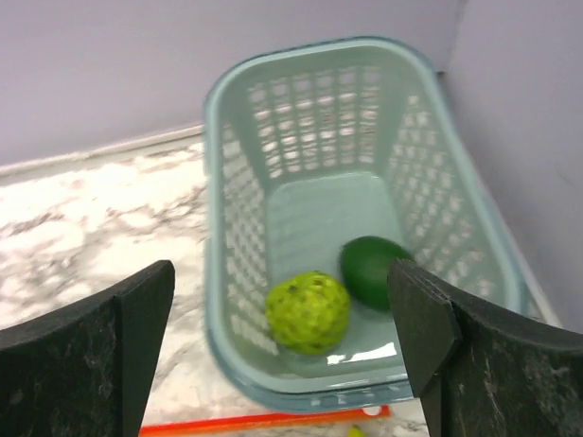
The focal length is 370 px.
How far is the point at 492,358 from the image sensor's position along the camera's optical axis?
0.235 feet

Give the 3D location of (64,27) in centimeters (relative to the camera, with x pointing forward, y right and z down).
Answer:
(39.8, -24.2, -20.4)

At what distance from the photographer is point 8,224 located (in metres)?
0.500

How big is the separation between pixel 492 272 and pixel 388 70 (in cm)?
20.4

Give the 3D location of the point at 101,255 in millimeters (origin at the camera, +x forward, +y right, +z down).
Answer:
(461, -235, 46)

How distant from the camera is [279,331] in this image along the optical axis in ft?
1.120

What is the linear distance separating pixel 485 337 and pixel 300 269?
35.2 cm

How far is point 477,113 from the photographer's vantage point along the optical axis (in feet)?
1.572

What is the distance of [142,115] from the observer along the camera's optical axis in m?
0.523

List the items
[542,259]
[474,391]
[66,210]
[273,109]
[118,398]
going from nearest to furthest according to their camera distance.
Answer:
[474,391] → [118,398] → [273,109] → [542,259] → [66,210]

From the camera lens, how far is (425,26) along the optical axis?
0.480 meters

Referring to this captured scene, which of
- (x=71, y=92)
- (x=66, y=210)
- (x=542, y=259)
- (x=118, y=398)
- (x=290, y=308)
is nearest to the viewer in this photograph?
(x=118, y=398)

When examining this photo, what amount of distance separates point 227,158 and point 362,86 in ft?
0.499

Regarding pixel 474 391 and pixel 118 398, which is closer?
pixel 474 391

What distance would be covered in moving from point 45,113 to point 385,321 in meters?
0.498

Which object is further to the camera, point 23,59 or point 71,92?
point 71,92

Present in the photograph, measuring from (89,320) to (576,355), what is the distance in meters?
0.095

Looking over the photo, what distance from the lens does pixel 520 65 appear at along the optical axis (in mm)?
380

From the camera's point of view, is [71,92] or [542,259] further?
[71,92]

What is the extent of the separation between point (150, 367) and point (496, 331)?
4.12 inches

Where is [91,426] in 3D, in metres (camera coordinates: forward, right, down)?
(0.087, -0.047, 0.049)

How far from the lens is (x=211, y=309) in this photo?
237mm

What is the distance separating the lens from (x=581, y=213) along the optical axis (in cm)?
33.9
